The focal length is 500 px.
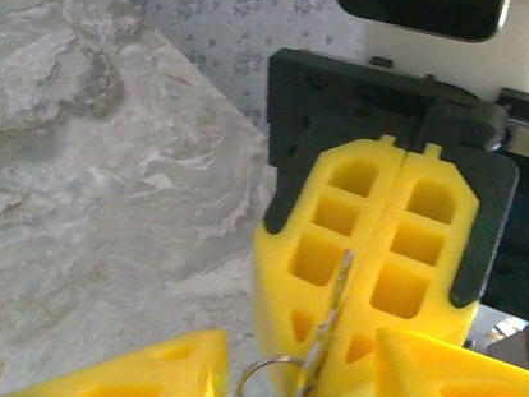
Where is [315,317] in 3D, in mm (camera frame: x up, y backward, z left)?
(-24, -104, -10)

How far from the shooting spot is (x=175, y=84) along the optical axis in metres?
0.629

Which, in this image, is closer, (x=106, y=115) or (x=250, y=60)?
(x=106, y=115)

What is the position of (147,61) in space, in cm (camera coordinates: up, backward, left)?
(16.8, -61.3, 14.3)

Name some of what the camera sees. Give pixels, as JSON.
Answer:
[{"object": "key ring", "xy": [260, 390]}]

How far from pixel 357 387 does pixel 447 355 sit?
0.96 inches

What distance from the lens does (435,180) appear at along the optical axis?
0.115 m

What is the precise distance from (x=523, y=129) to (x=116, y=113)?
0.453 m

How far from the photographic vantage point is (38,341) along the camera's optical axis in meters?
0.346

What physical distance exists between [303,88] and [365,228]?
0.179 ft

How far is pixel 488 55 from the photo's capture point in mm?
134

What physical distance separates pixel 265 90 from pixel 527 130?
2.092ft

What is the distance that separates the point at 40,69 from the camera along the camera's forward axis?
1.585ft

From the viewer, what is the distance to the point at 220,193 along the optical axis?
1.870 ft

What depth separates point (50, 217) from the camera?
0.403 m

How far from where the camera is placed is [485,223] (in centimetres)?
10.8

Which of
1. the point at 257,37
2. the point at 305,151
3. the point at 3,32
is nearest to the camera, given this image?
the point at 305,151

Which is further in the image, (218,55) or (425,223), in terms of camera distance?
(218,55)
